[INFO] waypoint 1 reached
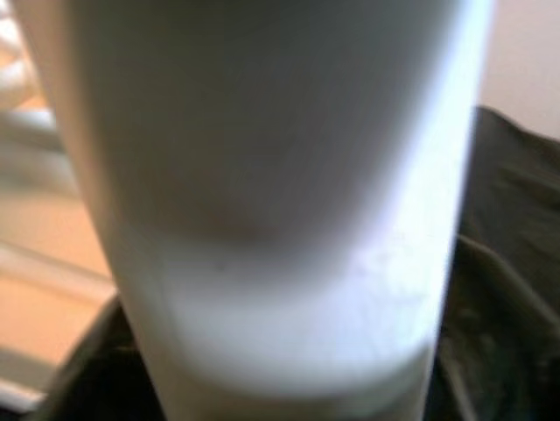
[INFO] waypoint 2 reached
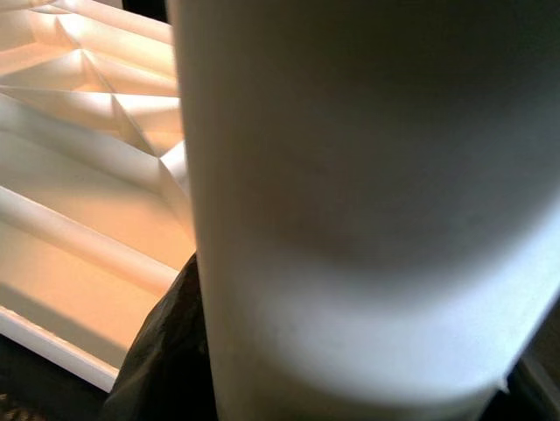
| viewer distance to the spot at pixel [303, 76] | 45mm. |
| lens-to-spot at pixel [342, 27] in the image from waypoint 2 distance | 42mm. |
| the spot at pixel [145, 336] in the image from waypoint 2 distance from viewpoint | 63mm. |
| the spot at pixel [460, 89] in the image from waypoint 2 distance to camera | 43mm. |
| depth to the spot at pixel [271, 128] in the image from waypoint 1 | 46mm. |
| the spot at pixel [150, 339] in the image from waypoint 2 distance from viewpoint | 61mm. |
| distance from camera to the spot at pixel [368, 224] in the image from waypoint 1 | 52mm. |
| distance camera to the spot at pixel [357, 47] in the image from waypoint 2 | 42mm. |
